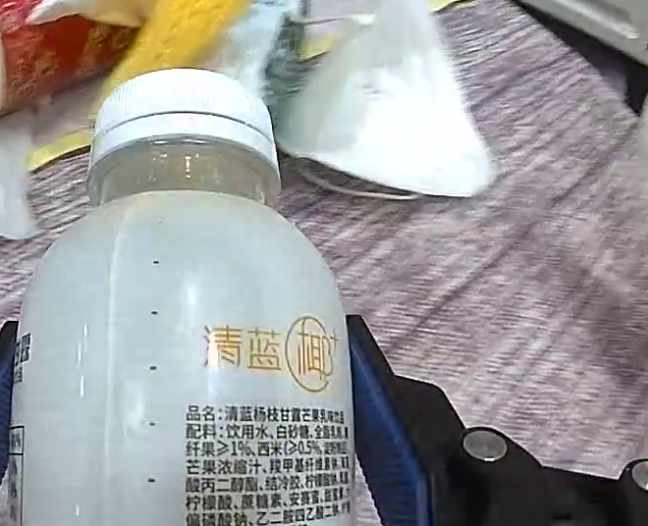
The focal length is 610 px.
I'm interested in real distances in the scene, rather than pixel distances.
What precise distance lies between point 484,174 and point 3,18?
0.752 ft

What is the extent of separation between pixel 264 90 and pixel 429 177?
0.087 metres

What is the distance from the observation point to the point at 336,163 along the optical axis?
0.787 feet

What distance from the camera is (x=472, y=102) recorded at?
1.107ft

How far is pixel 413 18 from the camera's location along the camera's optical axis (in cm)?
28.1

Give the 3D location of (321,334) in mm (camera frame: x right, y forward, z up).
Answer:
(0, 94, -11)

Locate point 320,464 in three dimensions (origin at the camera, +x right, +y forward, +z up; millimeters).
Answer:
(1, 85, -29)

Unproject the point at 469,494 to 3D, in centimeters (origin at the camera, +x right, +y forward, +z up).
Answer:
(2.1, 7.8, -3.2)

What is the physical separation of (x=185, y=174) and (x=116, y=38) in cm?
18.2

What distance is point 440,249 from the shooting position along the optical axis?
0.266 meters

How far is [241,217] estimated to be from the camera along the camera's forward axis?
0.096 m

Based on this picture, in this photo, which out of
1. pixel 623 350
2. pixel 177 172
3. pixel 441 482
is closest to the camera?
pixel 441 482

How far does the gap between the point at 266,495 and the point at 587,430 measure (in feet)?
0.631

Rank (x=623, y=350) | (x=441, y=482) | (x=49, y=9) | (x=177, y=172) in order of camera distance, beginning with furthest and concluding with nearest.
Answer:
(x=623, y=350) > (x=49, y=9) > (x=177, y=172) > (x=441, y=482)

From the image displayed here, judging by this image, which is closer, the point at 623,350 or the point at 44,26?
the point at 44,26

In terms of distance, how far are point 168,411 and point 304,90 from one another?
0.617ft

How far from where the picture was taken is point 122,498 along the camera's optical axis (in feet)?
0.240

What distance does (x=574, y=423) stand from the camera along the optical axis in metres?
0.226

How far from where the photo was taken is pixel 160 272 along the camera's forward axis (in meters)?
0.087

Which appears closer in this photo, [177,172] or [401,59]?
[177,172]

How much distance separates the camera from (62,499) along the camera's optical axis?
0.074 m

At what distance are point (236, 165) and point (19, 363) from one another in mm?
52

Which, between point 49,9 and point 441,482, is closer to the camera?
point 441,482
